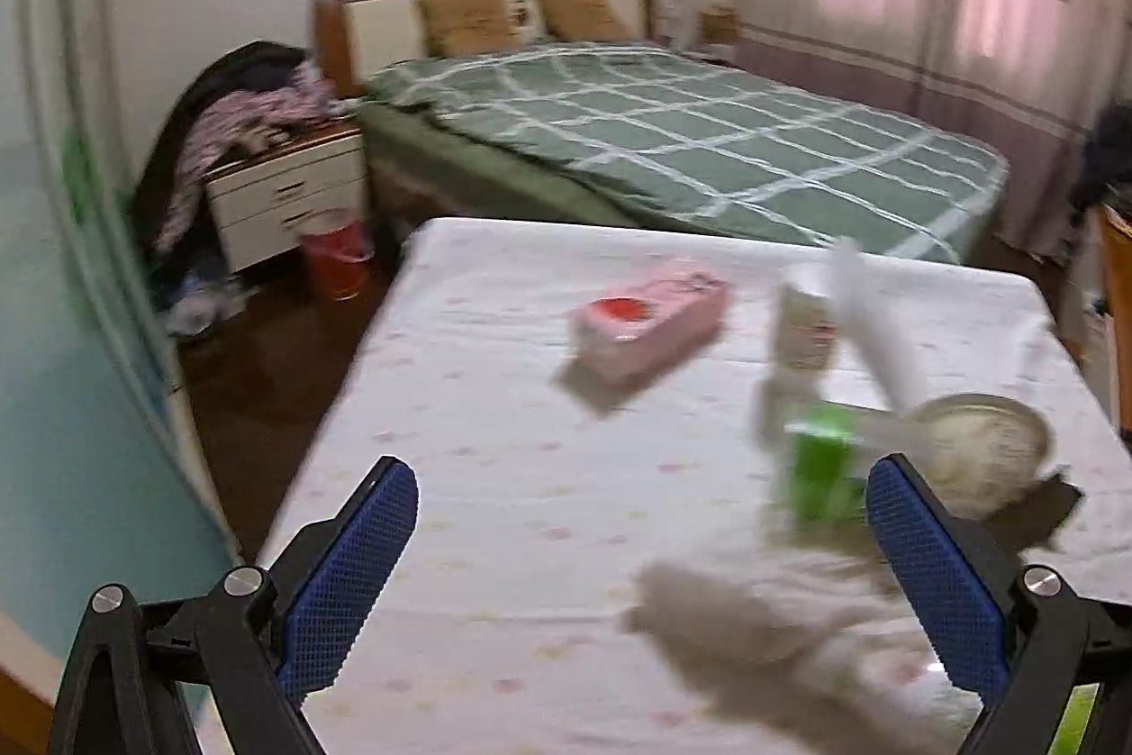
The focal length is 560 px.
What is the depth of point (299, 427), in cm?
124.6
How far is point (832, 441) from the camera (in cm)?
22.4
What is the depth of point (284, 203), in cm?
160.9
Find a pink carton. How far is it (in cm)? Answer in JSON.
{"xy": [656, 318], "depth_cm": 36.2}
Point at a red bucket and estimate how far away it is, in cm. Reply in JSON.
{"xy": [336, 245], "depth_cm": 162.7}
